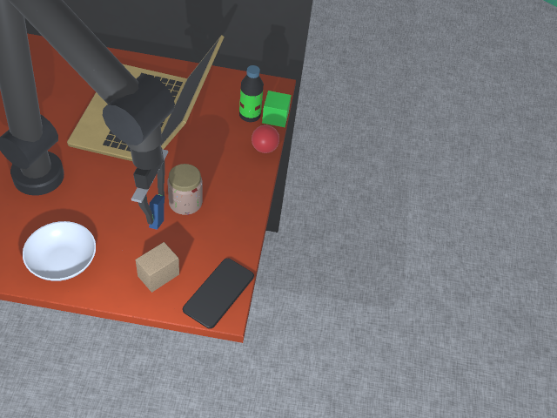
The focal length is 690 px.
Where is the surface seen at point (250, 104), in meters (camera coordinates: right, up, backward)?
(-0.069, 0.254, -1.665)

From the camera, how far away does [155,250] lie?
4.536 ft

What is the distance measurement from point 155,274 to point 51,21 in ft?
1.693

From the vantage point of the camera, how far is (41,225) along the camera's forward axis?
57.99 inches

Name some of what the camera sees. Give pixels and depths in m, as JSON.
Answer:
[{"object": "block", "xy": [157, 211], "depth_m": 1.361}, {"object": "ball", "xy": [265, 138], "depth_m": 1.604}, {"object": "cube", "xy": [276, 109], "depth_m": 1.669}, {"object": "phone", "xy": [218, 293], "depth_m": 1.400}]

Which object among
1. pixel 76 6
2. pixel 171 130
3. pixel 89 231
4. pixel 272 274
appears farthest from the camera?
pixel 272 274

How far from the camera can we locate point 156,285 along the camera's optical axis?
1388mm

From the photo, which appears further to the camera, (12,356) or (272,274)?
(272,274)

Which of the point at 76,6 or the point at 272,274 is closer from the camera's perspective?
the point at 76,6

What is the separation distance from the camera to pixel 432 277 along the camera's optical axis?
2451 mm

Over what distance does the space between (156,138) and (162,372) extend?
114.8 centimetres

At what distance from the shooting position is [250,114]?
169.3 centimetres

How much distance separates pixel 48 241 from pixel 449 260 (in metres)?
1.540

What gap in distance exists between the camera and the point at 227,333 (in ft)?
4.452

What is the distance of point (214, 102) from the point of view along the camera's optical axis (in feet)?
5.727

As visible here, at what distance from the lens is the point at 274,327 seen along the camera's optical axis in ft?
7.463

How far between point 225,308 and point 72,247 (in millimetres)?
351

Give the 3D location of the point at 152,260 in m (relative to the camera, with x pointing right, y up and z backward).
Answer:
(-0.250, -0.103, -1.367)
